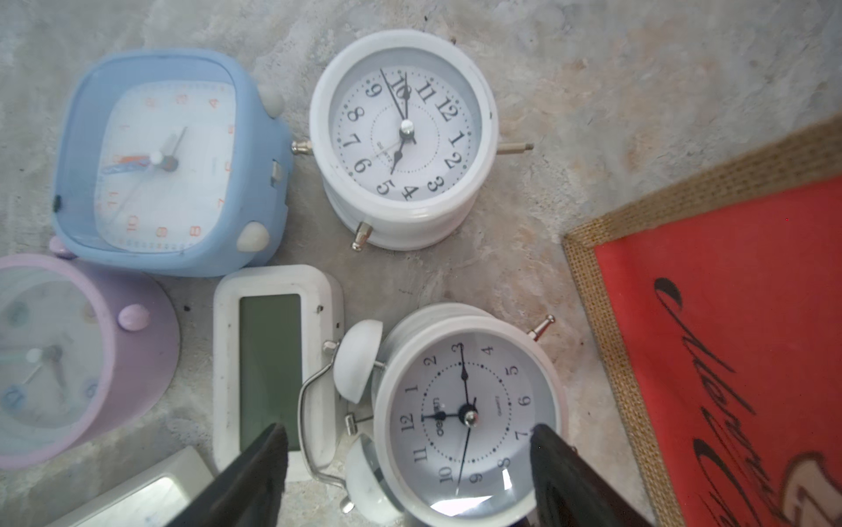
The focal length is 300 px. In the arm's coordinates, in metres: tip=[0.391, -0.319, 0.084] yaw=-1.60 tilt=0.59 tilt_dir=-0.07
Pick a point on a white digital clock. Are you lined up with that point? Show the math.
White digital clock: pixel (272, 365)
Where the gripper would land: (413, 410)
Gap right in the picture ≈ -0.062 m
Gap up in the picture ≈ 0.014 m
Picture right, in the arm's axes = (cos(yaw), sin(yaw)) = (cos(-1.60), sin(-1.60)) = (-0.029, -1.000)
Picture up, in the arm's axes = (-sin(yaw), cos(yaw)) = (1.000, -0.029)
Move = gap right × picture right + gap up × picture up = -0.062 × (-0.029, -1.000) + 0.014 × (1.000, -0.029) = (0.016, 0.062) m
New position = tip + move = (0.391, -0.319) + (0.016, 0.062) = (0.407, -0.257) m
Distance to move = √(0.016² + 0.062²) = 0.064 m
Lined up (within 0.02 m)? 0.064 ≥ 0.02, so no
